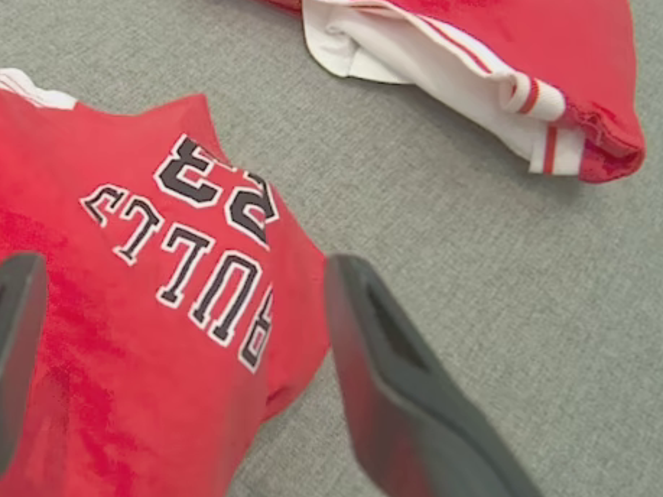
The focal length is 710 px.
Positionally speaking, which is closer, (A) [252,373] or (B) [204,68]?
(A) [252,373]

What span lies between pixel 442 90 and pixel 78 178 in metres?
0.176

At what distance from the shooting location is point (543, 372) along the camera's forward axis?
0.256 meters

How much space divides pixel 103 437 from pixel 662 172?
0.928 ft

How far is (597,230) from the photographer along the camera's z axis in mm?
301

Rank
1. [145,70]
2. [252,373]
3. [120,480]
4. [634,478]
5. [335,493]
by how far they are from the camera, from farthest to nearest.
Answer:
[145,70] → [634,478] → [335,493] → [252,373] → [120,480]

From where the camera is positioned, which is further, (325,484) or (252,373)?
(325,484)

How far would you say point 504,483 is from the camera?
7.7 cm

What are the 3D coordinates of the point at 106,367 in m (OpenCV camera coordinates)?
(-0.041, 0.022, 0.124)

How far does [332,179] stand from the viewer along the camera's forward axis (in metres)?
0.268

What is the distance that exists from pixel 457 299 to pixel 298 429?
3.09 inches

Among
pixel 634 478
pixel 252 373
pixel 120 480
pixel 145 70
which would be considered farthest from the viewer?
pixel 145 70

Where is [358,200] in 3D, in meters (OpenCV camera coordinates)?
(0.009, -0.018, 0.266)

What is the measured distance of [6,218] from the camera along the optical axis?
12.6cm

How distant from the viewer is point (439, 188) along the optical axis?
0.283m

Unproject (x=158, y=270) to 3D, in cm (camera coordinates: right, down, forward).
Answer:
(-3.5, 0.4, 14.1)

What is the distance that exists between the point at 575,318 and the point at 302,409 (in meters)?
0.112

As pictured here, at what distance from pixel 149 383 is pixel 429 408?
0.062m

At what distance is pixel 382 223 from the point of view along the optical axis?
10.38 inches

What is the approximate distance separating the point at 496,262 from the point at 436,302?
3.3 cm

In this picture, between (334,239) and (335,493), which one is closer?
(335,493)

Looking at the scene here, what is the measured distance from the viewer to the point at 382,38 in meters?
0.295

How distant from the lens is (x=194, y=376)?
132 millimetres
